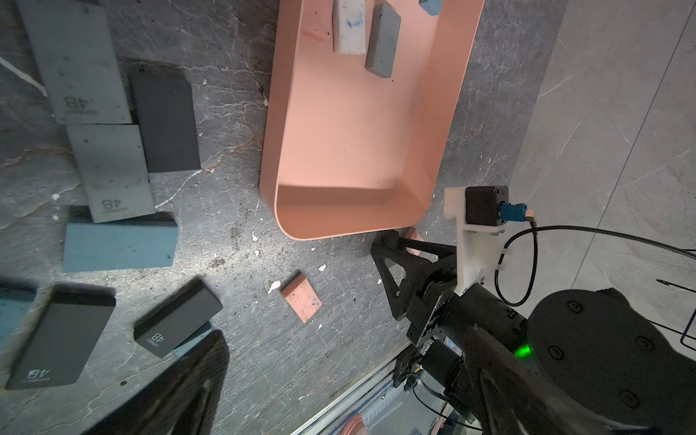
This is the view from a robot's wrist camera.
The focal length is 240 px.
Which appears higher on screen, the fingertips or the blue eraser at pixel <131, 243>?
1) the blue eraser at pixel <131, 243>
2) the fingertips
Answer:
1
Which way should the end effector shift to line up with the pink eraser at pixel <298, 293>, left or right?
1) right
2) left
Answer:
2
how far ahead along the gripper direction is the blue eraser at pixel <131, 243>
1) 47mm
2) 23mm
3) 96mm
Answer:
1
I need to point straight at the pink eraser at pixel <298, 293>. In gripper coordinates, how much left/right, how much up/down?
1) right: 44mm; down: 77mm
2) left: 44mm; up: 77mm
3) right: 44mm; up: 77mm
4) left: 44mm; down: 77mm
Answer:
4
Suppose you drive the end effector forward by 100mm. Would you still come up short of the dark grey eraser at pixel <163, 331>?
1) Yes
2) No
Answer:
2
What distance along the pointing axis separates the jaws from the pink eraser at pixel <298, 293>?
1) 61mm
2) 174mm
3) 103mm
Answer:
3
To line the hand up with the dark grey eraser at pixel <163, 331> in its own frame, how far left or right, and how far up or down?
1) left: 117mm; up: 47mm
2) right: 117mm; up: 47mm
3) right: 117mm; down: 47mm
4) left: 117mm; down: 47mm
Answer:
4
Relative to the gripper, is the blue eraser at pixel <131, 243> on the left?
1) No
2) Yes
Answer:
2
